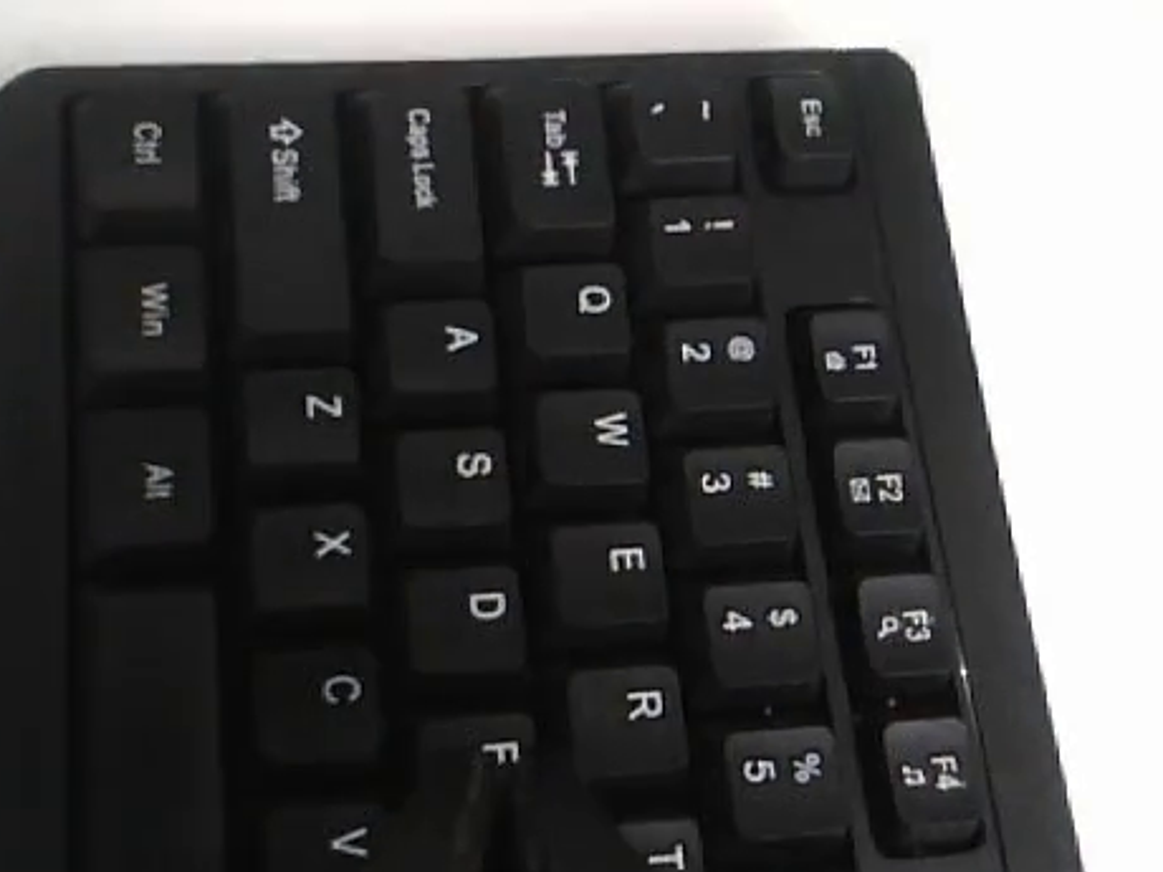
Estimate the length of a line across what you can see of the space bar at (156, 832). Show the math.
Physical size ≈ 1.7 cm
Opposite edges: (80, 834), (224, 831)
Size in pixels = √((224 - 80)² + (834 - 831)²) = 144 px
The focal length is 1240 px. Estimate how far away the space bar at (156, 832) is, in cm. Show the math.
Distance from the camera = focal length · physical size / size in pixels = 1240 · 1.7 / 144 = 14.6 cm
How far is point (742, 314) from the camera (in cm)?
17.4
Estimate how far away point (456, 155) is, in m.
0.173
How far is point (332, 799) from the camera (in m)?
0.150
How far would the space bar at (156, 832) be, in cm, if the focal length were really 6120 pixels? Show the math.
Distance from the camera = focal length · physical size / size in pixels = 6120 · 1.7 / 144 = 72.2 cm
